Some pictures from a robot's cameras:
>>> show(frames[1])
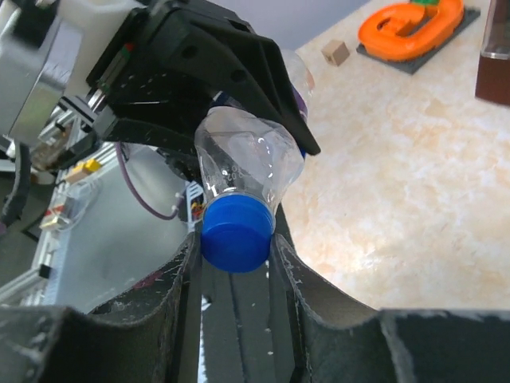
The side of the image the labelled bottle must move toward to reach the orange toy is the right.
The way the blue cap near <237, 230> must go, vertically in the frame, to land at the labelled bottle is up.
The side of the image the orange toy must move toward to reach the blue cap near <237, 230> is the left.
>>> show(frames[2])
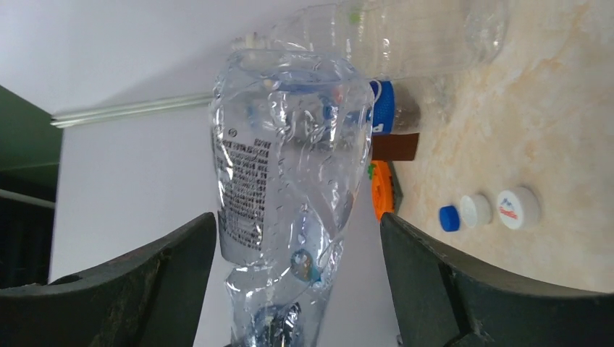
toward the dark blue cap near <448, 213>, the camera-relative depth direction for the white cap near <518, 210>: farther
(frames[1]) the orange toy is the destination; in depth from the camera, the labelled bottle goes farther
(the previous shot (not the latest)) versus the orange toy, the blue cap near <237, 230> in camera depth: closer
